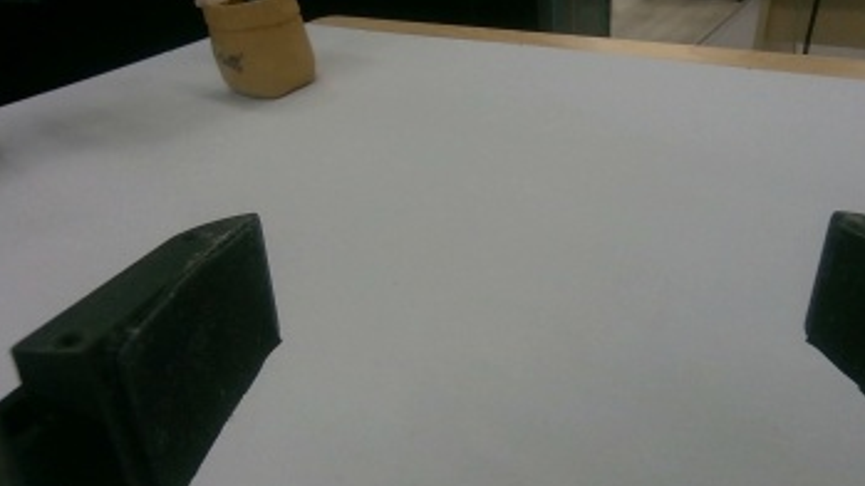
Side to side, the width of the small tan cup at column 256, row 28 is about 0.077 m.
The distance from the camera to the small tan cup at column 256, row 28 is 0.422 m.
